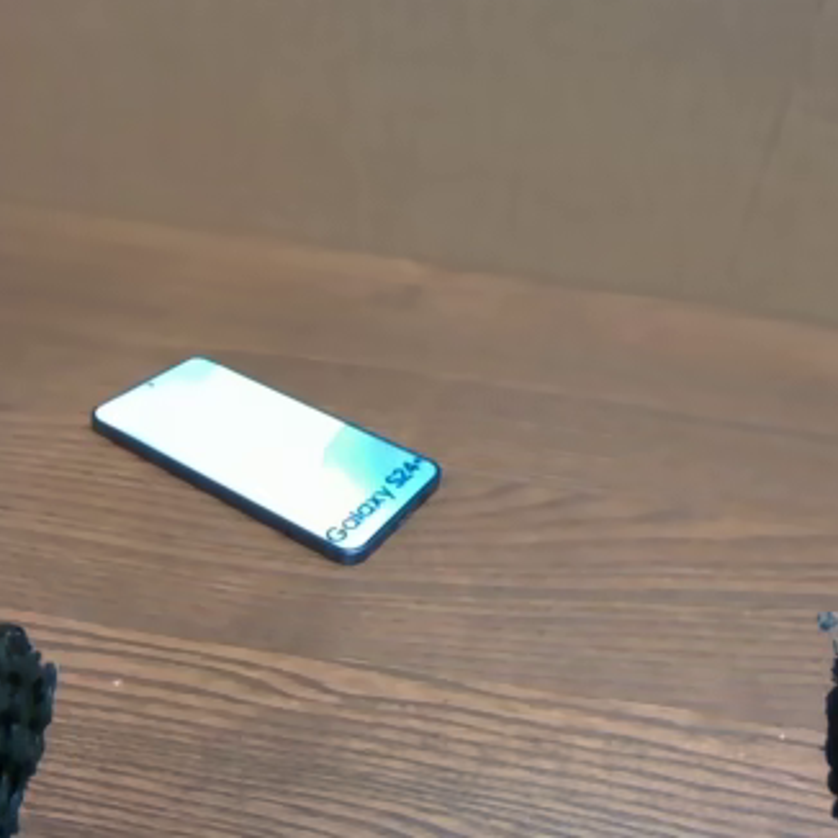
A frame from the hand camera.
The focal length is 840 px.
How far ahead of the fingertips, along the approach axis, is the phone seen at (x=296, y=466), in millimeters? Leave out the unit.
257
Where is the phone seen at (x=296, y=466) left-right relative to the gripper fingers, and how far, in millimeters?
left: 70
